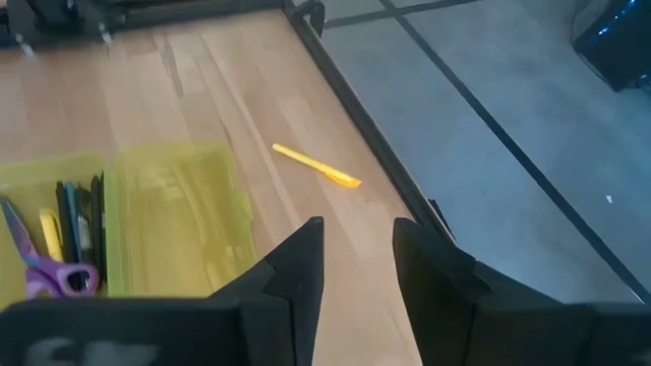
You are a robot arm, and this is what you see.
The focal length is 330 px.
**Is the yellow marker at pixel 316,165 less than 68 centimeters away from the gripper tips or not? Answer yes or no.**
yes

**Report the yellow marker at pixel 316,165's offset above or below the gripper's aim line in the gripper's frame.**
8.9 centimeters down

